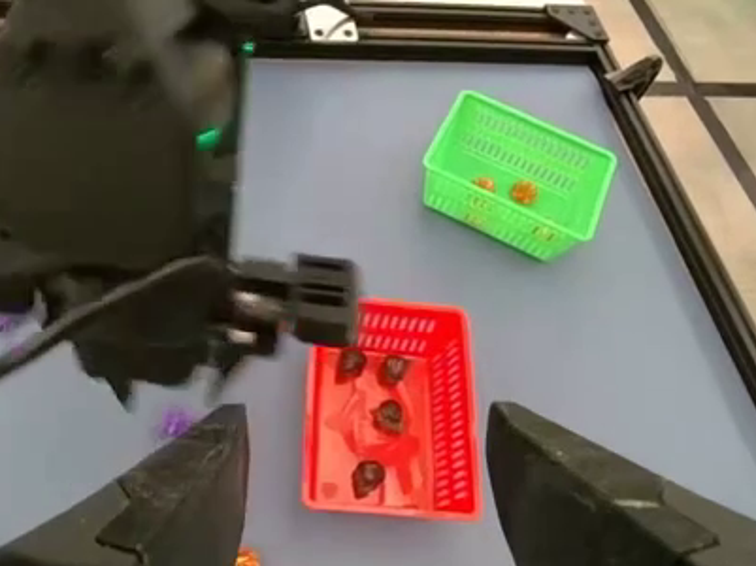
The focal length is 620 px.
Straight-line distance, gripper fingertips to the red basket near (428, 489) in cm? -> 34.9 cm
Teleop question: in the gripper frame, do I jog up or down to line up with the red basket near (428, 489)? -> down
